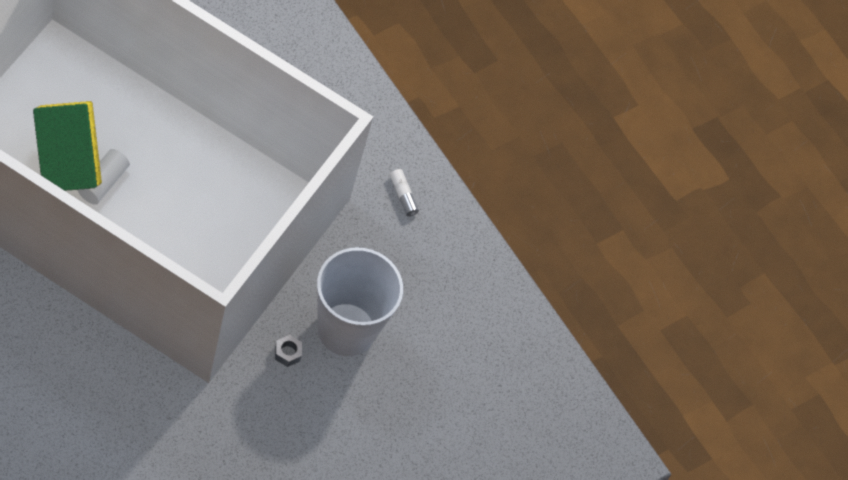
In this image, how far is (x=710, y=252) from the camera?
12.728 ft

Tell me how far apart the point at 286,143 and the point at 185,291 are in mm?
272

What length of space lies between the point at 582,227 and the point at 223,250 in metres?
1.23

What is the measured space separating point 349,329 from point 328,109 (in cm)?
22.0

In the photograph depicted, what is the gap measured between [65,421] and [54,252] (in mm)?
166

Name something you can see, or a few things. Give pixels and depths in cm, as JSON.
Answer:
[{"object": "battery", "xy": [404, 192], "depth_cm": 276.9}, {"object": "cylinder", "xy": [109, 175], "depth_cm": 270.7}]

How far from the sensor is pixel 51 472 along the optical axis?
2.57 m

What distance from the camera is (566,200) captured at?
388.1 centimetres

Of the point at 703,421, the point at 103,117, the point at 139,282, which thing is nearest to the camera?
the point at 139,282

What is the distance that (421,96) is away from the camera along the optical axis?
12.878 feet

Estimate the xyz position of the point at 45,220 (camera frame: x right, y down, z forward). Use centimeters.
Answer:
(-36.5, -1.9, 257.5)

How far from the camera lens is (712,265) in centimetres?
387.0

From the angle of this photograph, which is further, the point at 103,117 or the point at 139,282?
the point at 103,117

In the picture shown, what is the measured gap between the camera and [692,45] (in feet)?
13.28

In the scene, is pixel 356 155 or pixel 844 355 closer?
pixel 356 155

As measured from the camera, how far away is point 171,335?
8.566ft

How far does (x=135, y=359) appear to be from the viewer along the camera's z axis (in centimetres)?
264.5

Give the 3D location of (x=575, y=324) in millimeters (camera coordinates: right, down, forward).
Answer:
(215, 120, 3787)
